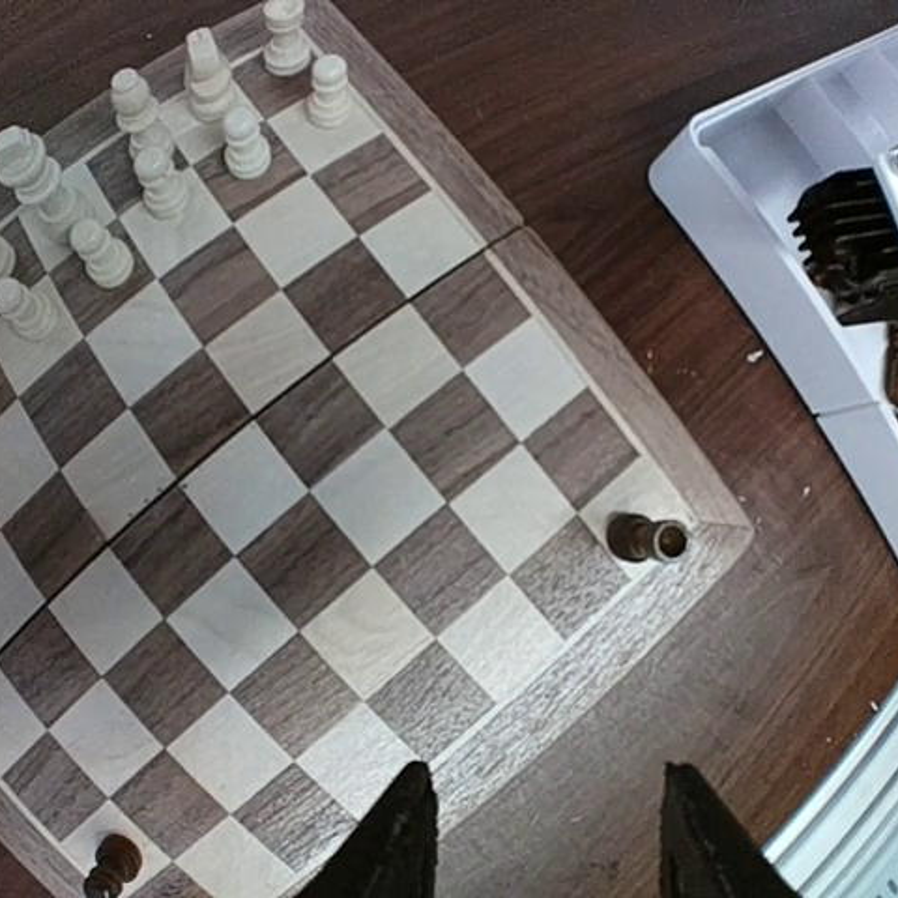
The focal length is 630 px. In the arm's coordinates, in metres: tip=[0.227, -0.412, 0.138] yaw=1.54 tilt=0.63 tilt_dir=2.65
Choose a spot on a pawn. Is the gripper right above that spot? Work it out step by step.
Pawn: at (247, 154)
Going straight down, the gripper lands at: (450, 673)
Gap right in the picture ≈ -0.076 m
Gap up in the picture ≈ 0.162 m
Picture right, in the arm's axes = (cos(yaw), sin(yaw)) = (cos(1.54), sin(1.54)) = (0.031, 1.000)
Picture up, in the arm's axes = (-sin(yaw), cos(yaw)) = (-1.000, 0.031)
Move = gap right × picture right + gap up × picture up = -0.076 × (0.031, 1.000) + 0.162 × (-1.000, 0.031) = (-0.164, -0.071) m
Goal = tip + move = (0.227, -0.412) + (-0.164, -0.071) = (0.063, -0.483) m
Length of the move = √((-0.164)² + (-0.071)²) = 0.179 m
Lined up (within 0.02 m)? 0.179 ≥ 0.02, so no
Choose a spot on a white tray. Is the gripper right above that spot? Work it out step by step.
White tray: at (717, 182)
Going straight down, the gripper lands at: (450, 673)
Gap right in the picture ≈ 0.094 m
Gap up in the picture ≈ 0.179 m
Picture right, in the arm's axes = (cos(yaw), sin(yaw)) = (cos(1.54), sin(1.54)) = (0.031, 1.000)
Picture up, in the arm's axes = (-sin(yaw), cos(yaw)) = (-1.000, 0.031)
Move = gap right × picture right + gap up × picture up = 0.094 × (0.031, 1.000) + 0.179 × (-1.000, 0.031) = (-0.176, 0.100) m
Goal = tip + move = (0.227, -0.412) + (-0.176, 0.100) = (0.051, -0.312) m
Length of the move = √((-0.176)² + 0.100²) = 0.202 m
Lined up (within 0.02 m)? 0.202 ≥ 0.02, so no
